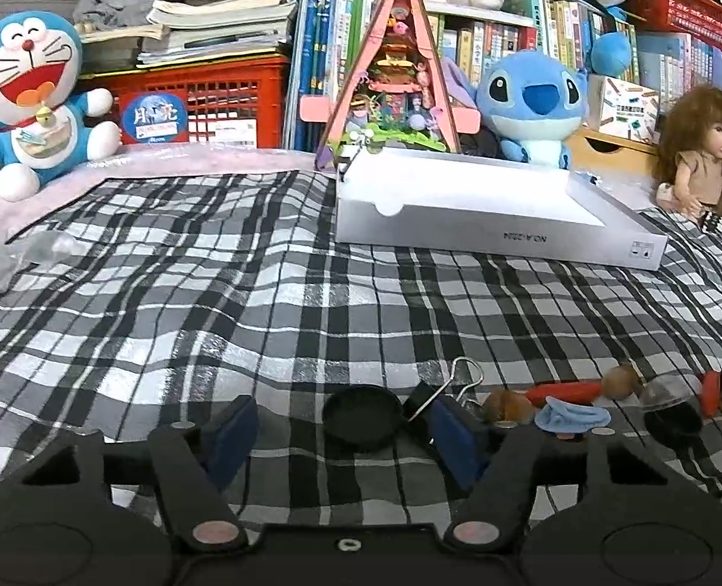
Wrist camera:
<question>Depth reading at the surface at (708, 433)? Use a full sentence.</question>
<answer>Seen from the camera, the surface at (708, 433) lies at a depth of 17.7 centimeters.</answer>
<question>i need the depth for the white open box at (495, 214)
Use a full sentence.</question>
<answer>Relative to the camera, the white open box at (495, 214) sits at a depth of 31.9 centimeters.</answer>
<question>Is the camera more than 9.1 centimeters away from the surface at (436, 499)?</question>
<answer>Yep.</answer>
